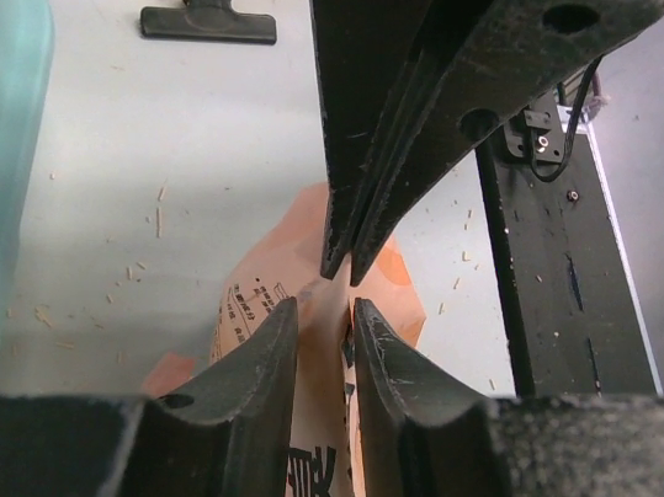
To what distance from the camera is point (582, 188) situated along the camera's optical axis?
0.438 meters

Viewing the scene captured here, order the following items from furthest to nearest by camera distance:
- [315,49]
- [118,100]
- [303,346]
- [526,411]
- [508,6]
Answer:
[118,100] > [303,346] > [315,49] > [508,6] > [526,411]

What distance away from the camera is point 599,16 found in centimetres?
7.3

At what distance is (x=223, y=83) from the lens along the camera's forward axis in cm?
35.6

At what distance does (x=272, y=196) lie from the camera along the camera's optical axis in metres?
0.340

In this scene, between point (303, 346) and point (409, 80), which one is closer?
point (409, 80)

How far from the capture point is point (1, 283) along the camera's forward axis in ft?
0.617

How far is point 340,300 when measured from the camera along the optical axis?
0.542 feet

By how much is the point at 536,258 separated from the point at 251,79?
271 millimetres

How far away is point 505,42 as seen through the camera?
83 mm

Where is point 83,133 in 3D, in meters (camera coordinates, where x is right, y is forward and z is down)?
(-0.162, 0.310, -0.075)

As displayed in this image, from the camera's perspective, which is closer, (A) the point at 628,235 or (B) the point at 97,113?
(B) the point at 97,113

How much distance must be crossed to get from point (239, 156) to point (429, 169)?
0.808ft

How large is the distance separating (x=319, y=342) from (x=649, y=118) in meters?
0.513

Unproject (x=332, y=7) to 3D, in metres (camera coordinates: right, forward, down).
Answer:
(0.000, 0.085, -0.043)

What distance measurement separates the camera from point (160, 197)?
12.36 inches

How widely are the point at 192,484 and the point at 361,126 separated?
0.083 metres

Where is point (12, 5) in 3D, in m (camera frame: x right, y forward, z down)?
(-0.148, 0.219, -0.113)

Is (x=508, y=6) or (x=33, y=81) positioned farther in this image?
(x=33, y=81)

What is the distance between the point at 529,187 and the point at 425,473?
1.348ft

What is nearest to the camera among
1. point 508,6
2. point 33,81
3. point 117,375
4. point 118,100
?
point 508,6

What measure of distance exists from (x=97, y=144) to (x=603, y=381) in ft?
1.349

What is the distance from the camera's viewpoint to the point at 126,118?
0.323m
